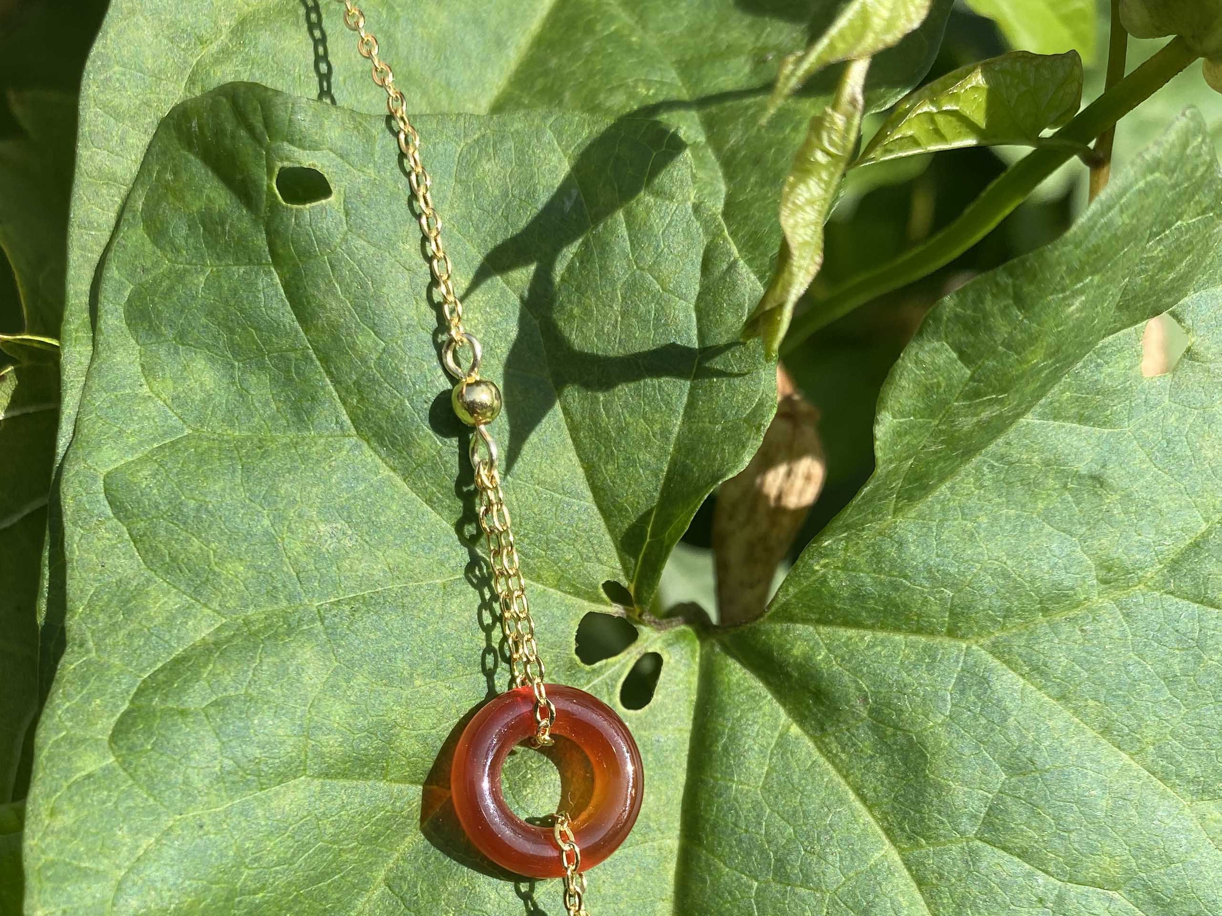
[request] Not the length, the width: how wide is the brown dried plant debris at (766, 505) in mm?
[reply] I'd say 7 mm.
[request] Any idea how wide the carnelian donut pendant at (582, 793) is in mm?
[reply] Maybe 14 mm.
[request] Calculate the distance from the carnelian donut pendant at (582, 793) to the green stem at (998, 195). Give it in mm.
[reply] Around 55 mm, point to point.
[request] I need the length of the brown dried plant debris at (766, 505). Give it in mm.
[reply] I'd say 20 mm.
[request] What is the depth value of the green stem at (998, 195) in mm?
[reply] The green stem at (998, 195) sits about 158 mm away.
